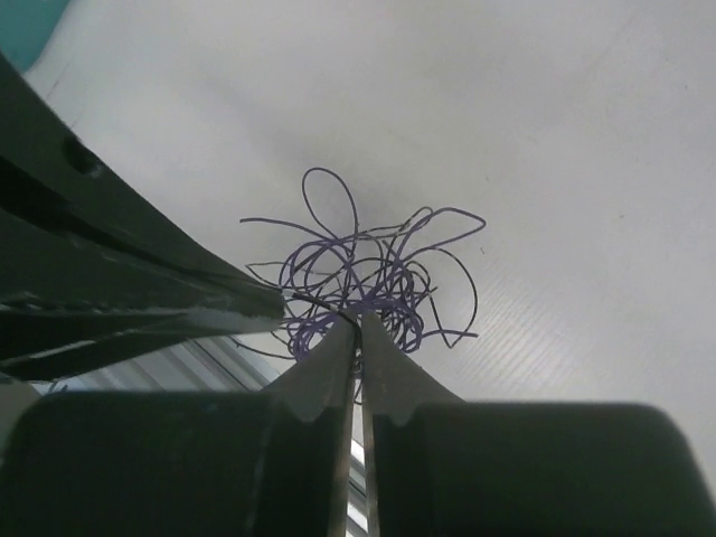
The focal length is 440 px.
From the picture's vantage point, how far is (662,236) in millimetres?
326

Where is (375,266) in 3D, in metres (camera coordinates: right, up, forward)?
(0.012, 0.000, 0.357)

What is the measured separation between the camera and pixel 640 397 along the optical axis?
32.3cm

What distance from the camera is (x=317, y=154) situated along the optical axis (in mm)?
367

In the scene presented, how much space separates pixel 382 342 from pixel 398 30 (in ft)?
1.087

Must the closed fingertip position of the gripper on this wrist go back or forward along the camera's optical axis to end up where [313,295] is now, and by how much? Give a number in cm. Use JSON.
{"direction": "forward", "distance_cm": 21.2}

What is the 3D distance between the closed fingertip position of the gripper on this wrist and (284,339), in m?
0.231

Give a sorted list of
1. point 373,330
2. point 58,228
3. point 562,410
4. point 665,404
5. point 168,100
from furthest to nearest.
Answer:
point 168,100
point 665,404
point 373,330
point 58,228
point 562,410

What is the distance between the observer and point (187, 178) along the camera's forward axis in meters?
0.385

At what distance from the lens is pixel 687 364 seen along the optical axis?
319mm

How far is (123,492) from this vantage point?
30 millimetres

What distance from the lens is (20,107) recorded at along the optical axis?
0.238 ft

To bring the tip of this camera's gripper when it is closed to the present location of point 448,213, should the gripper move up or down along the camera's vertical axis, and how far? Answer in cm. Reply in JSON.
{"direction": "up", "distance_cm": 6.0}

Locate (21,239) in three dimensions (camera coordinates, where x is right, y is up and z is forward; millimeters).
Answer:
(-59, 5, 75)

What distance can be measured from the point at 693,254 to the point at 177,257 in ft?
1.191

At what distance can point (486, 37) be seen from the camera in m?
0.352

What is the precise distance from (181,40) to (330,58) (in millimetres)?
140

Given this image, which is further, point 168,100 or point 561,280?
point 168,100

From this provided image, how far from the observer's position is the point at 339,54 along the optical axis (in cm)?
36.8

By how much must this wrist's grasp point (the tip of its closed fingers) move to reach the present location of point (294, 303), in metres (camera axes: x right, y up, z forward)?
(-0.053, -0.013, 0.218)

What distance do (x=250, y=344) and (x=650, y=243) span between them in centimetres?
32.6

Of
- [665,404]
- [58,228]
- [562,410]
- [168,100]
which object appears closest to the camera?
[562,410]

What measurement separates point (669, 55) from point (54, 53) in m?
0.532

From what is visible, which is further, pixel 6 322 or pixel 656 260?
pixel 656 260

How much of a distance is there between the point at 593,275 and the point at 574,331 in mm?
45

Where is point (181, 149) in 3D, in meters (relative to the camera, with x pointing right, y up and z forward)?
(-0.158, 0.104, 0.387)

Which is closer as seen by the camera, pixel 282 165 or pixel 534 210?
pixel 534 210
